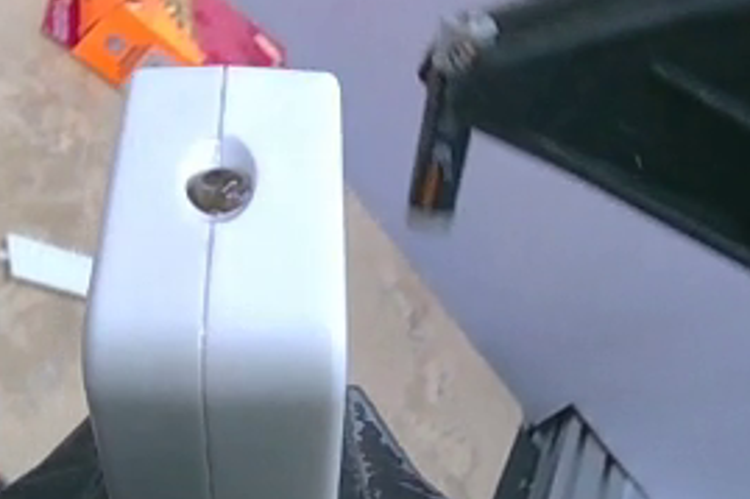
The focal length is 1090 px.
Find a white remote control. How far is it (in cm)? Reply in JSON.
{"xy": [216, 341], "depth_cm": 7.7}
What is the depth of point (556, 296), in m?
0.799
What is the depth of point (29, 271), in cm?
47.8
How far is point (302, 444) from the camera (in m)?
0.082
